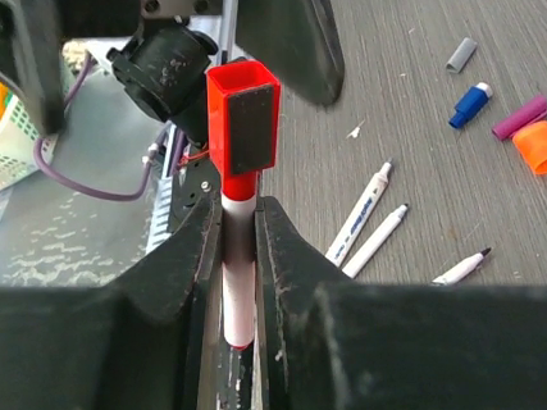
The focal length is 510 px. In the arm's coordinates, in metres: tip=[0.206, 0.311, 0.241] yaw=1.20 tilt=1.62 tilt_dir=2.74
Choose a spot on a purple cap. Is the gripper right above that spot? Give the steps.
Purple cap: pixel (537, 109)
Spot straight below the gripper: (445, 402)
Offset right in the picture ≈ 0.117 m
Offset up in the picture ≈ 0.172 m
Picture right, in the arm's axes = (cos(yaw), sin(yaw)) = (cos(1.20), sin(1.20)) = (0.362, 0.932)
Picture up, in the arm's axes = (-sin(yaw), cos(yaw)) = (-0.932, 0.362)
Move = offset right × picture right + offset up × picture up = 0.117 × (0.362, 0.932) + 0.172 × (-0.932, 0.362) = (-0.118, 0.171) m
Goal = tip + move = (0.206, 0.311) + (-0.118, 0.171) = (0.088, 0.482) m
Distance to move = √((-0.118)² + 0.171²) = 0.208 m
Lined up (within 0.02 m)? 0.208 ≥ 0.02, so no
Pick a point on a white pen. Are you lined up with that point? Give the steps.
White pen: pixel (346, 237)
Spot straight below the gripper: (445, 402)
Offset right in the picture ≈ -0.042 m
Offset up in the picture ≈ 0.124 m
Picture right, in the arm's axes = (cos(yaw), sin(yaw)) = (cos(1.20), sin(1.20)) = (0.362, 0.932)
Picture up, in the arm's axes = (-sin(yaw), cos(yaw)) = (-0.932, 0.362)
Move = offset right × picture right + offset up × picture up = -0.042 × (0.362, 0.932) + 0.124 × (-0.932, 0.362) = (-0.131, 0.006) m
Goal = tip + move = (0.206, 0.311) + (-0.131, 0.006) = (0.075, 0.317) m
Distance to move = √((-0.131)² + 0.006²) = 0.131 m
Lined up (within 0.02 m)? 0.131 ≥ 0.02, so no
